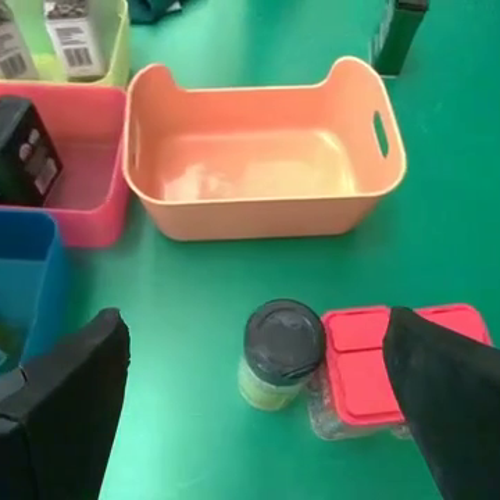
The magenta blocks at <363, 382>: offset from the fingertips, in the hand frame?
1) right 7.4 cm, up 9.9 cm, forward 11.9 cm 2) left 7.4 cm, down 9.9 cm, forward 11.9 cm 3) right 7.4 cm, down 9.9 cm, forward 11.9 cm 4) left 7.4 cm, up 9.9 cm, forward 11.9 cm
3)

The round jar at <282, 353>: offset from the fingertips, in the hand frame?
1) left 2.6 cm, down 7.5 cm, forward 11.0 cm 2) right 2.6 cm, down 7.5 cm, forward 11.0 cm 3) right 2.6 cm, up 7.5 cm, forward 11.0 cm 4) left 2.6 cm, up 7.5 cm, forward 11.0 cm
2)

